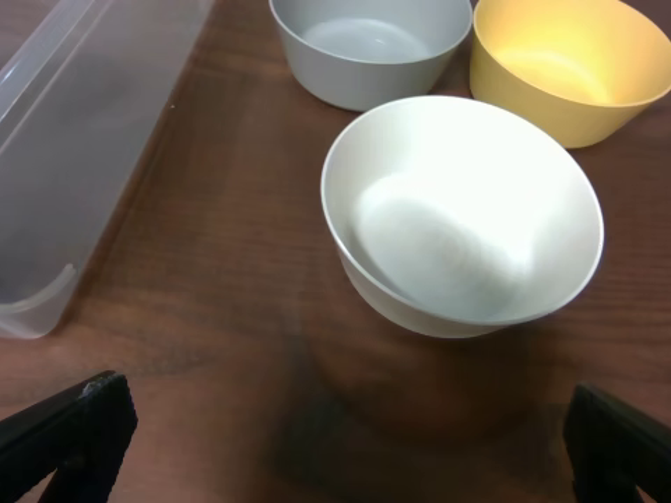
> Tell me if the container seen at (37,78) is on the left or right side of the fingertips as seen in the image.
left
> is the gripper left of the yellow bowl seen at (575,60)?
yes
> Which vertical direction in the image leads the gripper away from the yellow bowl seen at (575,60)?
down
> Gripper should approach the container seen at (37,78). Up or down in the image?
up
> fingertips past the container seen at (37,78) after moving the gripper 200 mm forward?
yes
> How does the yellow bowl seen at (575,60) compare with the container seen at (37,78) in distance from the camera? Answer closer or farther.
farther
